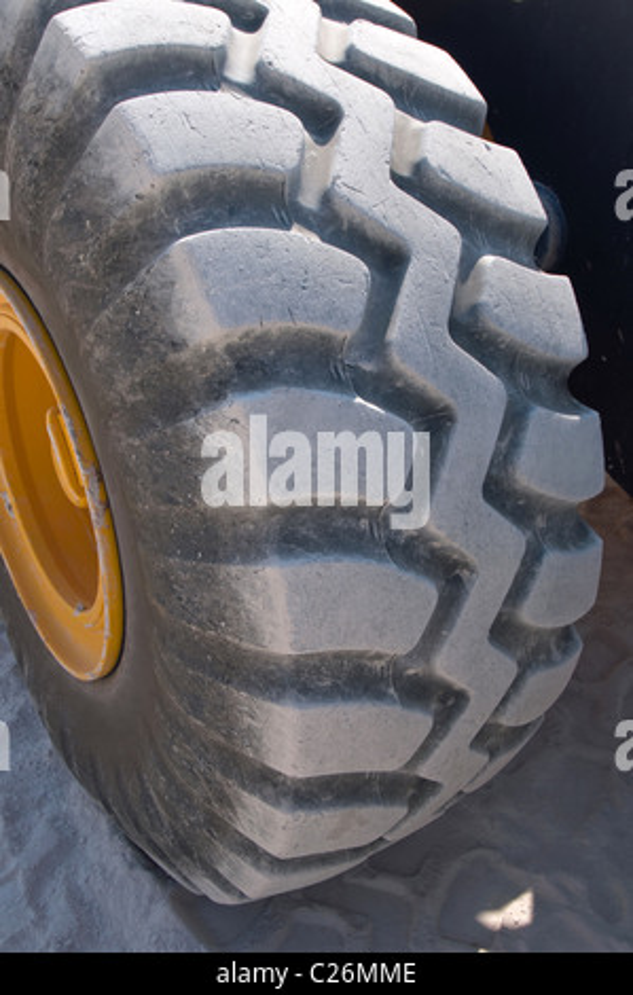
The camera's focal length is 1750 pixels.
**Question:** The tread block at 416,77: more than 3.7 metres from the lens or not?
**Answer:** no

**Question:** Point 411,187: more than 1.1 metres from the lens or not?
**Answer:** yes

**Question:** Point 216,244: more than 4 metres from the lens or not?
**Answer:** no

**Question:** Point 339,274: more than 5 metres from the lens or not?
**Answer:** no

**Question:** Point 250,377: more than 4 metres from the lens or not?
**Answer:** no

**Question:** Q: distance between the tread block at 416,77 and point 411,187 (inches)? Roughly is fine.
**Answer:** About 6 inches.

